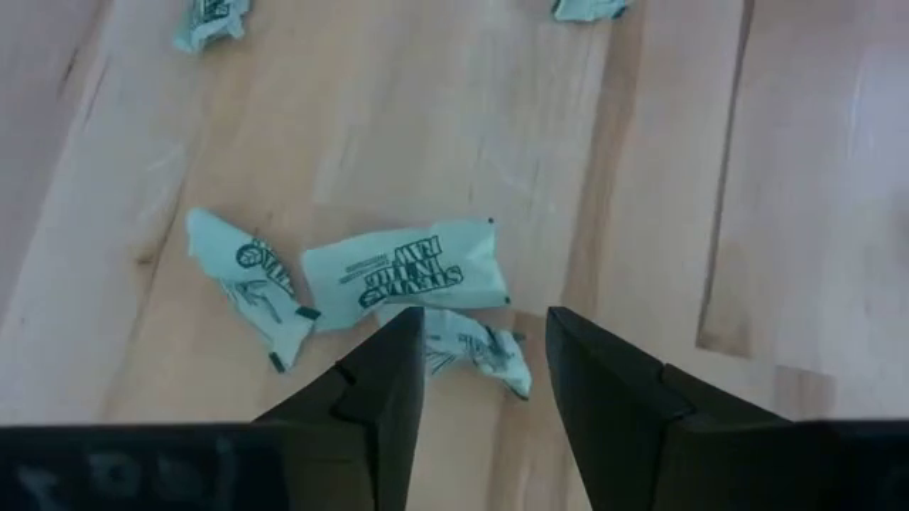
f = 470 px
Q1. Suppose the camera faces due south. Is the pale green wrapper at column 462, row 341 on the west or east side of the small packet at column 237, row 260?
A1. west

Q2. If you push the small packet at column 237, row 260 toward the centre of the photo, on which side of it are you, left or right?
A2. left

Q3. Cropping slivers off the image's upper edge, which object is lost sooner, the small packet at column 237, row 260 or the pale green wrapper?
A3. the small packet

